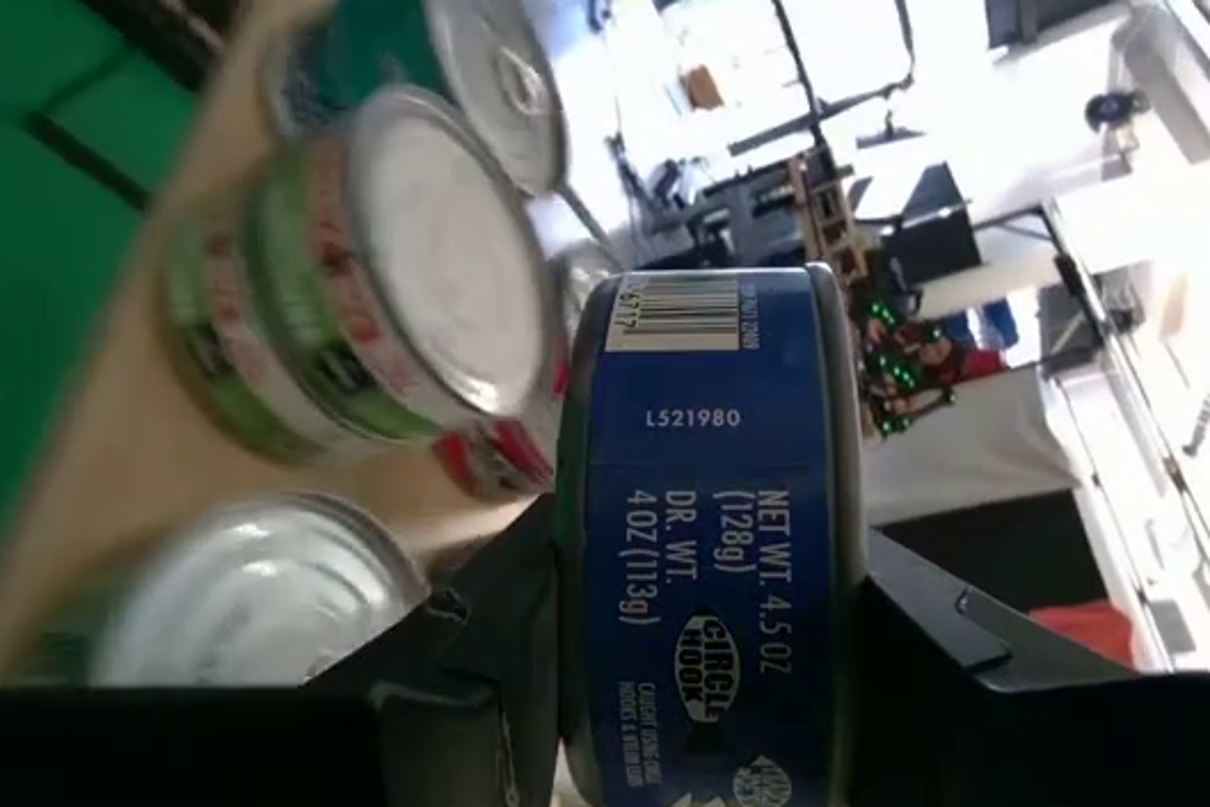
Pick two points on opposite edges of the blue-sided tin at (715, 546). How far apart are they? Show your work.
Actual span ≈ 3.3 cm
Opposite edges: (556, 551), (860, 543)
Apparent span = √((860 - 556)² + (551 - 543)²) = 304 px
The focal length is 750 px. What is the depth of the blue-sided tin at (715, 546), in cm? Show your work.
Depth = focal length · actual span / apparent span = 750 · 3.3 / 304 = 8.1 cm
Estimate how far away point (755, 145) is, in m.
4.26
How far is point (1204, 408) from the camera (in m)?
3.92
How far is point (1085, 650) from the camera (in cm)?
6.3
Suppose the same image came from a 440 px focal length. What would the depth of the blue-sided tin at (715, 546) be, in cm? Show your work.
Depth = focal length · actual span / apparent span = 440 · 3.3 / 304 = 4.8 cm
